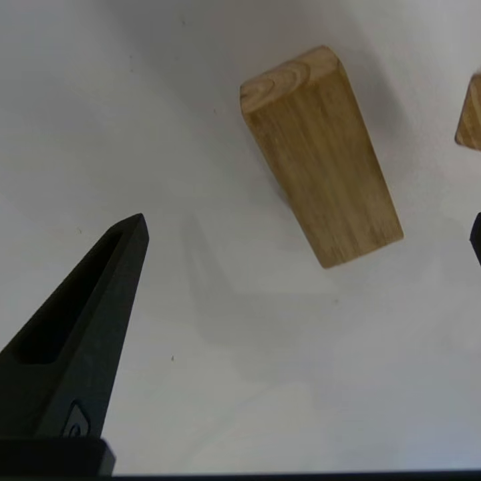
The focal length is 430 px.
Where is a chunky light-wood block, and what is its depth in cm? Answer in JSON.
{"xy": [296, 99], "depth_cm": 11.1}
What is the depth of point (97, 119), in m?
0.14
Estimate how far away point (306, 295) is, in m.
0.19
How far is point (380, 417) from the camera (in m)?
0.25
